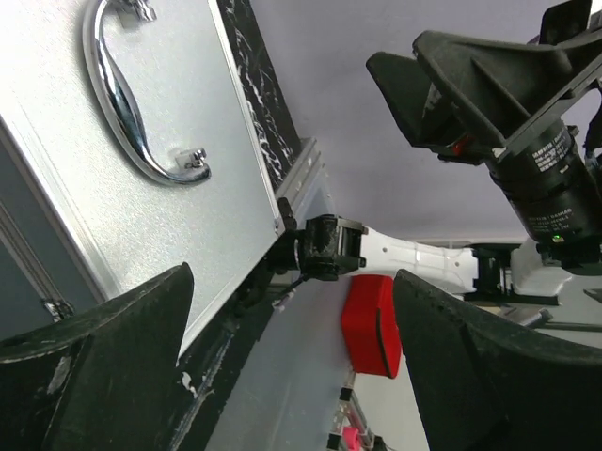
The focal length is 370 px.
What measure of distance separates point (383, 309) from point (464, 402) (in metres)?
0.799

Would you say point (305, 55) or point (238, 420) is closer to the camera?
point (238, 420)

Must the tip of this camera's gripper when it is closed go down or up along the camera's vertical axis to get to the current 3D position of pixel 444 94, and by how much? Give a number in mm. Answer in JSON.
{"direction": "up", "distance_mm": 98}

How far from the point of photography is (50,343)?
0.234 ft

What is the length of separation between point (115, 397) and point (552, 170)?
0.298 m

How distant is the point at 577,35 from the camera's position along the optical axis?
0.269 meters

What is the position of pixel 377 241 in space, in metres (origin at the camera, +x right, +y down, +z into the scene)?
(0.114, 0.019, 0.506)

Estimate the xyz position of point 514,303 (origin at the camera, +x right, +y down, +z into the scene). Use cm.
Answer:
(31.7, 10.8, 52.7)

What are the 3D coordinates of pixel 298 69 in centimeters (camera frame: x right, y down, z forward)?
(0.8, -28.5, 65.9)

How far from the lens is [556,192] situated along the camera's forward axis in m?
0.270

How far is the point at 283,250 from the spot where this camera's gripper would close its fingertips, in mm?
386

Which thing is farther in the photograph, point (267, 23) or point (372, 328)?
point (372, 328)

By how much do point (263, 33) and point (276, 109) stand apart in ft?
0.452

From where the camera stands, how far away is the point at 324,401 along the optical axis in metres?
0.765

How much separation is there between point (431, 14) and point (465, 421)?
2.006 ft

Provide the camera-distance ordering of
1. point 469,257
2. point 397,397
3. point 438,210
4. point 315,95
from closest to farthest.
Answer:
point 469,257 < point 315,95 < point 438,210 < point 397,397

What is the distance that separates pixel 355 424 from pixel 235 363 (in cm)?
52.4

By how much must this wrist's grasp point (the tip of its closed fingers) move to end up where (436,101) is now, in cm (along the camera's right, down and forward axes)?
(11.3, -11.7, 13.6)

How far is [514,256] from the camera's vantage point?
0.501m

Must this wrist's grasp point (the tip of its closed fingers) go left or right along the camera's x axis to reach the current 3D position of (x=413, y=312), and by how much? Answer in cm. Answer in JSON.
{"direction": "right", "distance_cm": 4.1}

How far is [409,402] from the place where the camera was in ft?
3.725

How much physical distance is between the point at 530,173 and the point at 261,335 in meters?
0.418

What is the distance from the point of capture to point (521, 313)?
57.8cm

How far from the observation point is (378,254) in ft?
1.649

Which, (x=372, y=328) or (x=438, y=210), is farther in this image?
(x=372, y=328)

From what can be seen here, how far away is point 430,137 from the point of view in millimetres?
290

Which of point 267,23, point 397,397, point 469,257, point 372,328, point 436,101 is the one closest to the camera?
point 436,101
